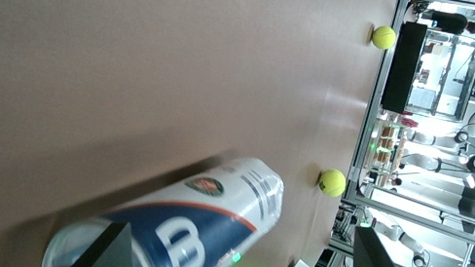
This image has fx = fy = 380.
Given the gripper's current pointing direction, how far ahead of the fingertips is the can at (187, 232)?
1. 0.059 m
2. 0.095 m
1
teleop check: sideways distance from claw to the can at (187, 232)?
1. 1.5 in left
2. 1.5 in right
1
